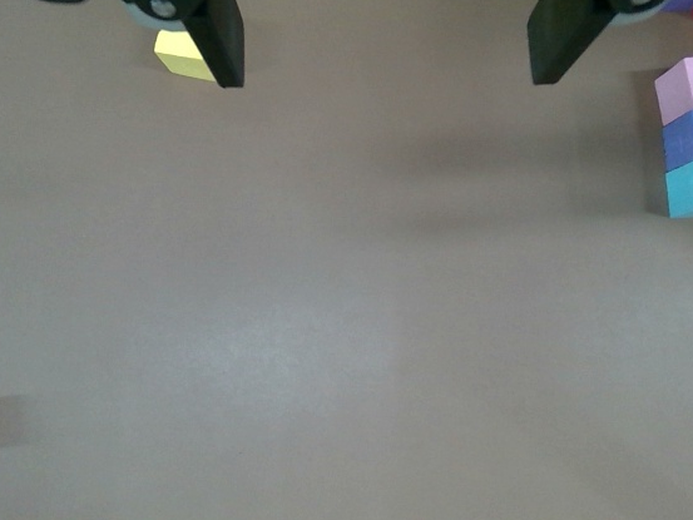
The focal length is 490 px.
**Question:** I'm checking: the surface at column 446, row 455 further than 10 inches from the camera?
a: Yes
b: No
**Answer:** a

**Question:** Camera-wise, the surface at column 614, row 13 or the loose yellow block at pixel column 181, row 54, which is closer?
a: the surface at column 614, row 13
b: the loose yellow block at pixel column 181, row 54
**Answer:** a

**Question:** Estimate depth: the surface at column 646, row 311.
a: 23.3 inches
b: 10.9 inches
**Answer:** a

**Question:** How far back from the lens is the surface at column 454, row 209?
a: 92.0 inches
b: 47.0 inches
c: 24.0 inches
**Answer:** c

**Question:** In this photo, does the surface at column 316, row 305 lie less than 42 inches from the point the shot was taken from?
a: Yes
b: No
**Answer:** a

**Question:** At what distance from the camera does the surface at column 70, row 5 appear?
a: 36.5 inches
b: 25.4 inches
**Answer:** b

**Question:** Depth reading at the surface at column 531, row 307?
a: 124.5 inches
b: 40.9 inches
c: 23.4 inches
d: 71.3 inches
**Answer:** c

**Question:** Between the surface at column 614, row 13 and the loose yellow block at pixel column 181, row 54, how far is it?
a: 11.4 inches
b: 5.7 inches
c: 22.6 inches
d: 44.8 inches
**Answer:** c

